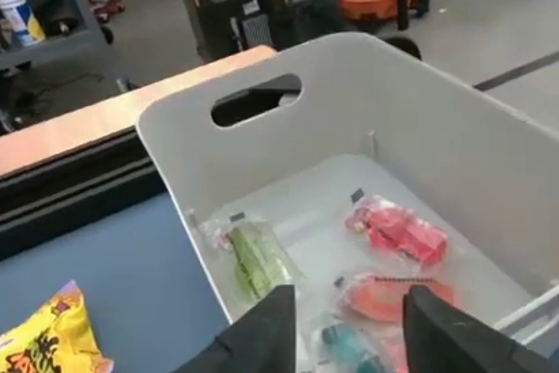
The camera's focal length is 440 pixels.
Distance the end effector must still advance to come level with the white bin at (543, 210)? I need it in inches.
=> About 3.0 in.
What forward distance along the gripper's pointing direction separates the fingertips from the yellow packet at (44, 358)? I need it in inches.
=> The yellow packet at (44, 358) is 2.9 in ahead.
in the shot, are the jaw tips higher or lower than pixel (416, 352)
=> In the shot, the jaw tips appear higher than pixel (416, 352).
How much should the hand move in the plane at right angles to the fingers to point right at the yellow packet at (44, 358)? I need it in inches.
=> 5.3 in left and 2.8 in down in the tool frame.
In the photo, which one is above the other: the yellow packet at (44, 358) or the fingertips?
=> The fingertips appear above the yellow packet at (44, 358) in the photo.
